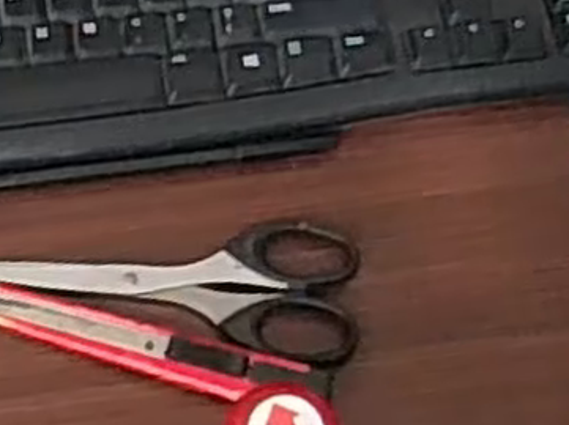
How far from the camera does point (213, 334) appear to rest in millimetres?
427

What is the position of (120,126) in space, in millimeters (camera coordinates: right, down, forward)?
(-65, -34, 462)

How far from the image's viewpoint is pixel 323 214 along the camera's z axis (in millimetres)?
464

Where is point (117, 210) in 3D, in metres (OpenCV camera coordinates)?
(-0.065, -0.001, 0.452)

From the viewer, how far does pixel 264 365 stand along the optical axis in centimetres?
42.4

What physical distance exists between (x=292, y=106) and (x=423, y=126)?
5.5 centimetres

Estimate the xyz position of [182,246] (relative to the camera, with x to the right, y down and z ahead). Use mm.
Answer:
(-39, 13, 448)

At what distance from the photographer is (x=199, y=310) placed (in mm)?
436

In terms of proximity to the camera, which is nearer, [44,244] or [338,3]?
[44,244]

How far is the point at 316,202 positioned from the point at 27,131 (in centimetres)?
11.8

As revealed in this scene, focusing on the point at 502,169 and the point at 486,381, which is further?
the point at 502,169

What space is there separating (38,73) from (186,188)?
76mm

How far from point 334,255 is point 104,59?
12.1 centimetres

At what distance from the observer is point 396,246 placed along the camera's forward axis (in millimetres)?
467

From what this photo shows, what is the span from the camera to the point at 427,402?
0.44 meters

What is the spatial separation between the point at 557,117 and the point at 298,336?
14.9cm

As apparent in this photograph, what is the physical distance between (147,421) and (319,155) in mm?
132

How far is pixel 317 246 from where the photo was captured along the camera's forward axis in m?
0.45

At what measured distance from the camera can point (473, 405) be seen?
1.443 ft

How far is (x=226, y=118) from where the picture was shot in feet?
1.53

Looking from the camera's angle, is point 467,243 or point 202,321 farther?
point 467,243
